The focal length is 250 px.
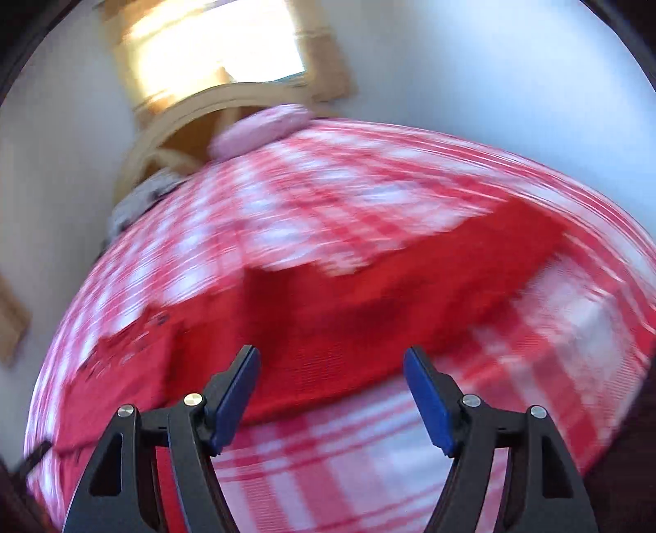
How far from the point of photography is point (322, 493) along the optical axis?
0.367ft

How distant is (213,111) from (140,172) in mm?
677

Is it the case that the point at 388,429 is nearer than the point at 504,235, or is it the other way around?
the point at 388,429

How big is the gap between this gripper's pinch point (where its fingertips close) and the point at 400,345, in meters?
0.053

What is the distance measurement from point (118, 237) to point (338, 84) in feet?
5.609

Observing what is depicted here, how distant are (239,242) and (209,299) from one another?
13.8 cm

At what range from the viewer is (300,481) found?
11.9 centimetres

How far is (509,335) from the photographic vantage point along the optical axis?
5.54 inches

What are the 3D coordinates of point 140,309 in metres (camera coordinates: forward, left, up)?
(0.350, 0.338, -0.049)

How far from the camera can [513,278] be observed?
16.1 centimetres

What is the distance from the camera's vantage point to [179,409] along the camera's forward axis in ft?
0.206

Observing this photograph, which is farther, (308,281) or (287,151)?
(287,151)

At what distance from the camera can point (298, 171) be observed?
1.866ft

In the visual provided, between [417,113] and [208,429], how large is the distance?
2.104m

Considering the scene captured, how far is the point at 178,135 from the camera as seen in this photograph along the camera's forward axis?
127.0 cm

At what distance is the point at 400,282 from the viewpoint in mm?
188

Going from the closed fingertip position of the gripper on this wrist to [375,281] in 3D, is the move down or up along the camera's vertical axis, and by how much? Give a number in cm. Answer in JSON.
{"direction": "up", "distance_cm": 3.7}

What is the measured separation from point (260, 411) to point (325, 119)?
1.670m

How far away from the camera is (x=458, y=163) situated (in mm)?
373

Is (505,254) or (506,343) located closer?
(506,343)

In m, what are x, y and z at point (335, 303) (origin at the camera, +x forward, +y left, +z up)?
(0.186, -0.004, -0.016)

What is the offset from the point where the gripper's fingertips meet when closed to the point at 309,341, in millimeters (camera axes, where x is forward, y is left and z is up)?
(51, 16, -7)

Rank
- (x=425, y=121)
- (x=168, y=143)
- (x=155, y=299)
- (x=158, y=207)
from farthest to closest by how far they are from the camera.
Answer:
(x=425, y=121), (x=168, y=143), (x=158, y=207), (x=155, y=299)

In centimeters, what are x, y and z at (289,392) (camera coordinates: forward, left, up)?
(15.6, 2.8, -7.4)

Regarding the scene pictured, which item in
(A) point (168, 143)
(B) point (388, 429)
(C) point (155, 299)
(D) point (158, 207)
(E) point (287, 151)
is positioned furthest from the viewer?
(A) point (168, 143)

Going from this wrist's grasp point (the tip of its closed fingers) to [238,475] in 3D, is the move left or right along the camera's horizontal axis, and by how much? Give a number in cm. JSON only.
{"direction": "left", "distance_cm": 6.5}

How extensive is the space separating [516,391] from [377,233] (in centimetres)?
21.2
